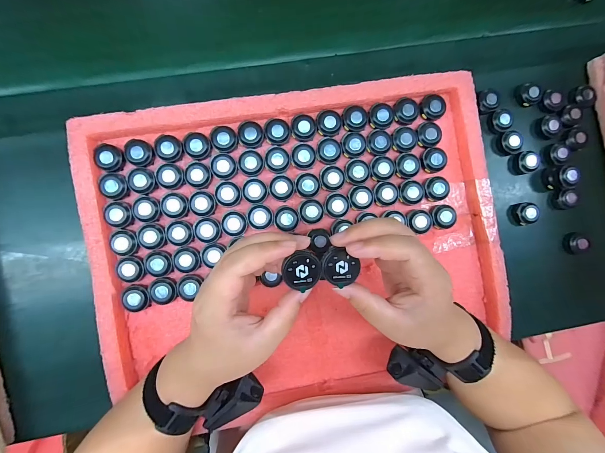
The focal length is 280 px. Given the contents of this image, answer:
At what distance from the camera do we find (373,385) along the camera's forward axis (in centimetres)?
32.3

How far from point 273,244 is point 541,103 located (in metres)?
0.423

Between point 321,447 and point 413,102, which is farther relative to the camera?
point 413,102

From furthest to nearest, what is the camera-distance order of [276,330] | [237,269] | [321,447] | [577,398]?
[577,398]
[321,447]
[276,330]
[237,269]

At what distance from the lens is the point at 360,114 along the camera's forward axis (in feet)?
1.048

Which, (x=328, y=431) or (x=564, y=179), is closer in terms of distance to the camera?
(x=328, y=431)

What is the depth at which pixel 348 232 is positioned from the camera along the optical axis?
8.12 inches

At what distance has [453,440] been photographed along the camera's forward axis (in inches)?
9.44

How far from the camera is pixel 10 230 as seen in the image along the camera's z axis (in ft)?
1.088

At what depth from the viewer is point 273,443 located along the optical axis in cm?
24.2

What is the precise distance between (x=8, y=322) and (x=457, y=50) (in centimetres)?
66.0

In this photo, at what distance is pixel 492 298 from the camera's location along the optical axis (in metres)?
0.335

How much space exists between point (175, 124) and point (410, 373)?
0.354 metres

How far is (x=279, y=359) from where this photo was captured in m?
0.329

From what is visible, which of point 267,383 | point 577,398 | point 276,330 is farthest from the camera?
point 577,398

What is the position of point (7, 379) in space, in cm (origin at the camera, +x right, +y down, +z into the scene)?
(-34.9, 18.1, 32.8)

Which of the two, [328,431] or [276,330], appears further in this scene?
[328,431]

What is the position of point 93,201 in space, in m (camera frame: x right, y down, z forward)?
(-0.224, -0.027, 0.298)

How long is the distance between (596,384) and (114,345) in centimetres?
84.8

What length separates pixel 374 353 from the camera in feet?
1.108

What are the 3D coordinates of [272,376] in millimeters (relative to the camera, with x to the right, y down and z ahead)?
(-36, 178, 328)

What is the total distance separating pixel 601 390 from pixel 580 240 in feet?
1.400

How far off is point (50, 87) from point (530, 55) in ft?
2.032
